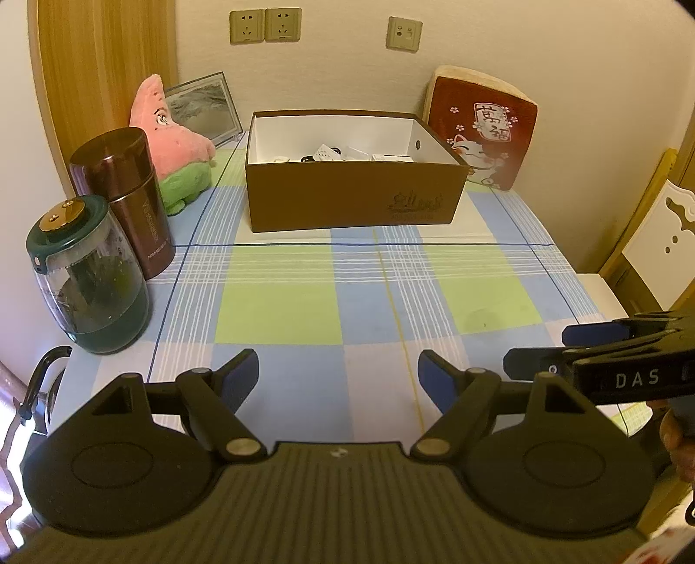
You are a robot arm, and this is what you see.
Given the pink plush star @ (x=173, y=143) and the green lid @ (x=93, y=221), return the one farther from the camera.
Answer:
The pink plush star
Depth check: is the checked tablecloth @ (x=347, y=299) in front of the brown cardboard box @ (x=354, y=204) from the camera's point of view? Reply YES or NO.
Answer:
YES
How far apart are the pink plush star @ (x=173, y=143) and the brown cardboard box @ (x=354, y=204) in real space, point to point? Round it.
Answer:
Approx. 30 cm
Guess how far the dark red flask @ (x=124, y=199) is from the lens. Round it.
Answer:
Approx. 31 cm
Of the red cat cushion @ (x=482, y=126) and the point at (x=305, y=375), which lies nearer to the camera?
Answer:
The point at (x=305, y=375)
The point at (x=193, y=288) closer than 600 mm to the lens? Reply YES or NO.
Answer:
YES
